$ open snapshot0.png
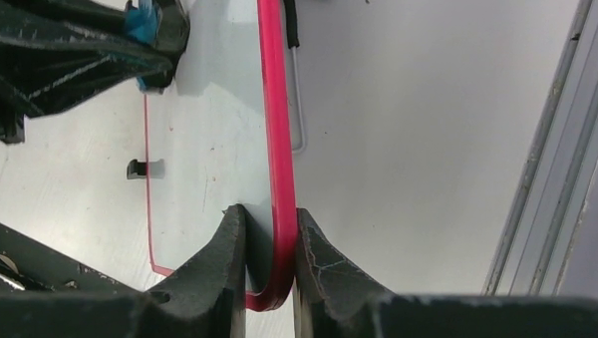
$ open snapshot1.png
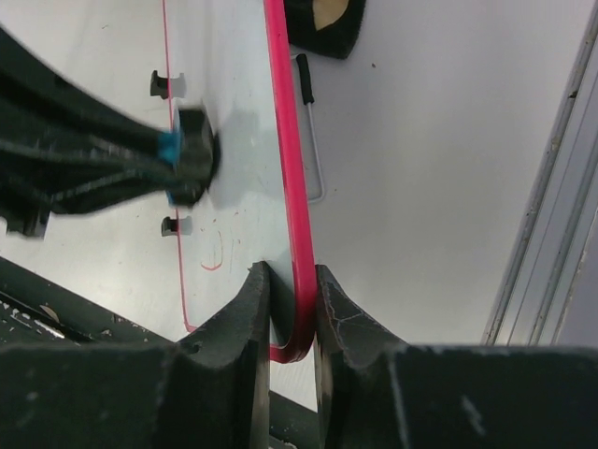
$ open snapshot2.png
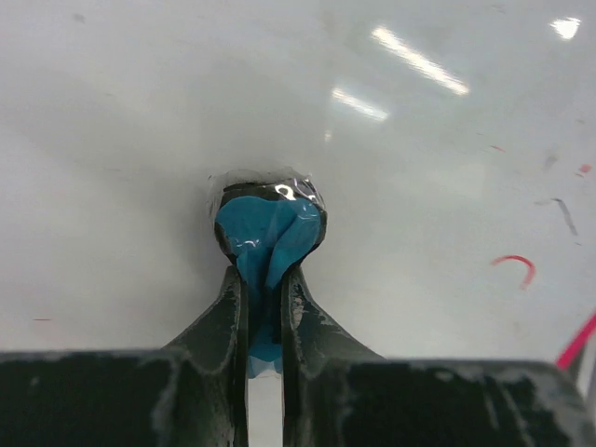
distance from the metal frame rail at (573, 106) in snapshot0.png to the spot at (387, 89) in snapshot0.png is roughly 14.8 centimeters
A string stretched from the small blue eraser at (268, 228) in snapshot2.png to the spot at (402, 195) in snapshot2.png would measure 6.5 centimeters.
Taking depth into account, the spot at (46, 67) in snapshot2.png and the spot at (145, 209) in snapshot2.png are 5.4 centimeters apart.
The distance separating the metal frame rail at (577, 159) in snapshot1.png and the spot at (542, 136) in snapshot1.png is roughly 3.3 centimeters.
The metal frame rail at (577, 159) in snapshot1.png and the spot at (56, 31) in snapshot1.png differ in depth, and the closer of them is the metal frame rail at (577, 159) in snapshot1.png.
